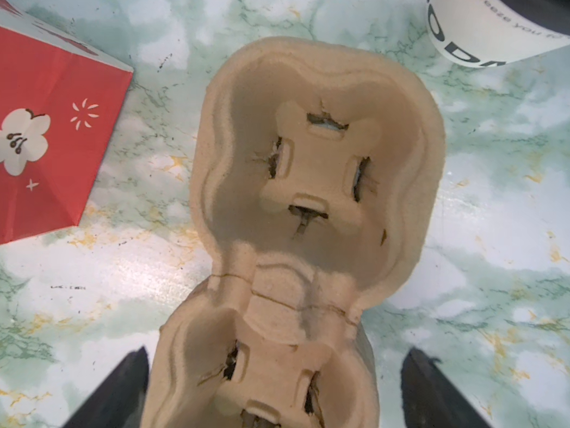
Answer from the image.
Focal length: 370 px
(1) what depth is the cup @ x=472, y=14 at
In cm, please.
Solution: 15.1 cm
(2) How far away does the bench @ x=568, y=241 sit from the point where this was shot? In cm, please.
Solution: 22.2 cm
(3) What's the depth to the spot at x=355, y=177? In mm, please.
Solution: 197 mm
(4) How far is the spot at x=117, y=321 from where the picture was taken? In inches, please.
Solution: 9.9 in
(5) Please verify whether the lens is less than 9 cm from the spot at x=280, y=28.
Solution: no
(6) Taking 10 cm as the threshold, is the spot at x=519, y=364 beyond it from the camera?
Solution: yes
